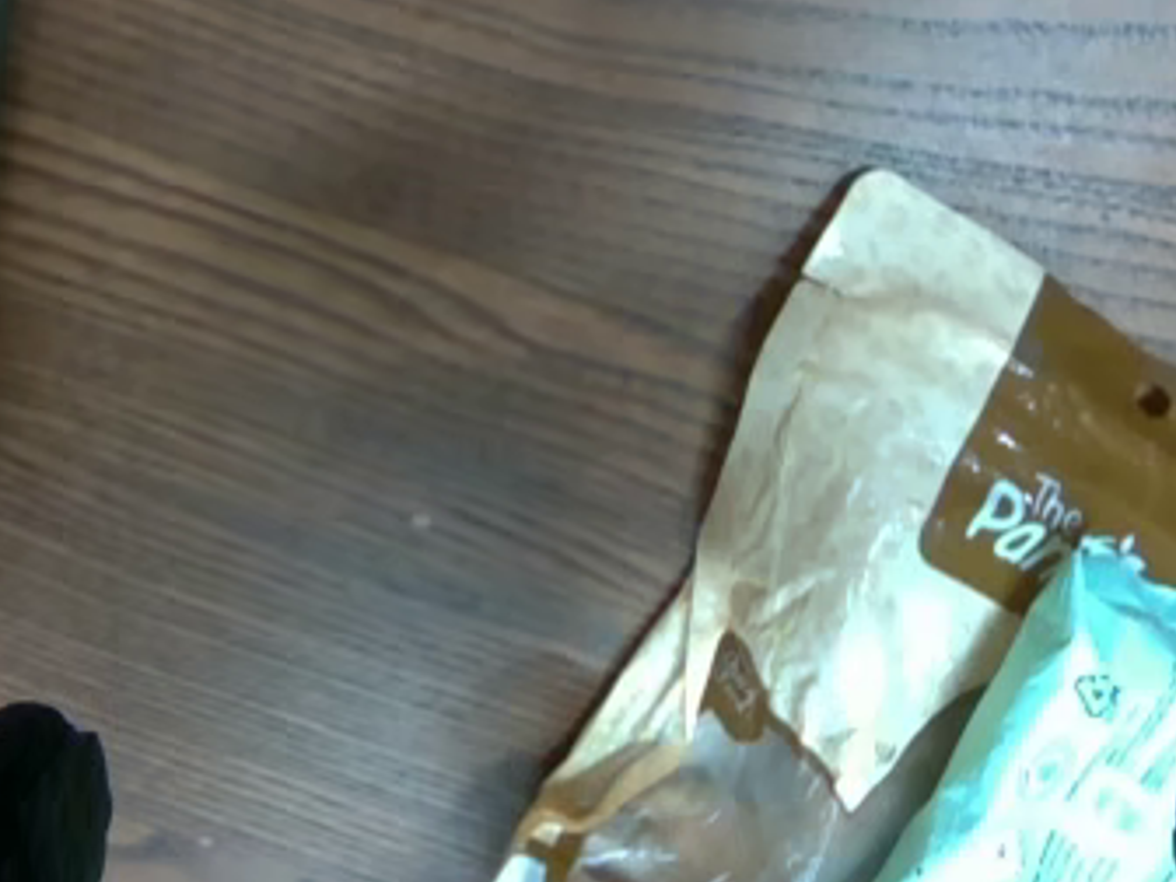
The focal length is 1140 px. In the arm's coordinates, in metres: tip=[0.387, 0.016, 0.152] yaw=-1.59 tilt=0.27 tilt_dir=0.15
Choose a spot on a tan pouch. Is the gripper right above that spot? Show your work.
Tan pouch: at (960, 435)
Going straight down, the gripper lands at: (655, 384)
Error right in the picture ≈ 0.060 m
Error up in the picture ≈ -0.004 m
Picture right, in the arm's axes = (cos(yaw), sin(yaw)) = (cos(-1.59), sin(-1.59)) = (-0.019, -1.000)
Picture up, in the arm's axes = (-sin(yaw), cos(yaw)) = (1.000, -0.019)
Move = error right · picture right + error up · picture up = 0.060 · (-0.019, -1.000) + (-0.004) · (1.000, -0.019) = (-0.005, -0.060) m
Target = tip + move = (0.387, 0.016) + (-0.005, -0.060) = (0.382, -0.044) m
Distance to move = √((-0.005)² + (-0.060)²) = 0.060 m
Lined up (within 0.02 m)? 0.060 ≥ 0.02, so no
